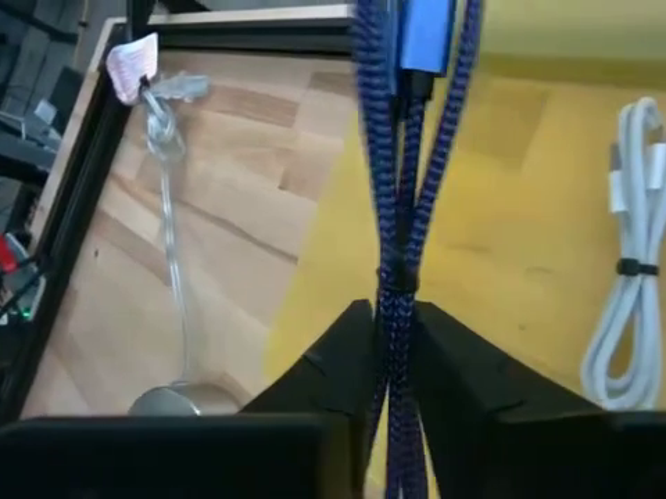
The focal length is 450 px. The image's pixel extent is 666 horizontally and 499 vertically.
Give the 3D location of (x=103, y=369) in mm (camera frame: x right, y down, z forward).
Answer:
(-214, 112, 431)

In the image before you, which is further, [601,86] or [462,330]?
[601,86]

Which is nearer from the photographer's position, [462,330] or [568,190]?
[462,330]

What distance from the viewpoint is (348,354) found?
7.6 cm

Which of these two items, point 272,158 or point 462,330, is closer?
point 462,330

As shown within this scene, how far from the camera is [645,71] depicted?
0.584ft

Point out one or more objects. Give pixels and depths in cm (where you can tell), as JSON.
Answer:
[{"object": "coiled white cable", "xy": [629, 250]}, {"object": "blue braided cable", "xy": [391, 180]}, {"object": "yellow bin floor", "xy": [523, 208], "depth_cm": 20.5}]

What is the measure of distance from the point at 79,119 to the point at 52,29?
11.201ft

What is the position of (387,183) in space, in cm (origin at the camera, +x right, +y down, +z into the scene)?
(1.1, -1.3, 9.1)

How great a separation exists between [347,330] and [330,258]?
0.190m

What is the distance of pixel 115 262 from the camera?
46.3cm

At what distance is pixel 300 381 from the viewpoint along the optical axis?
0.067 metres

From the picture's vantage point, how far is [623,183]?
166mm

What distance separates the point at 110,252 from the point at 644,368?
46.9 centimetres

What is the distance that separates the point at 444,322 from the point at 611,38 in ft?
0.539

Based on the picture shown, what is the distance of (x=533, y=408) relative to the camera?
0.192 ft

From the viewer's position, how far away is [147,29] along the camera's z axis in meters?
0.487

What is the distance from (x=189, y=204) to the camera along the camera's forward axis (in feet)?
1.300
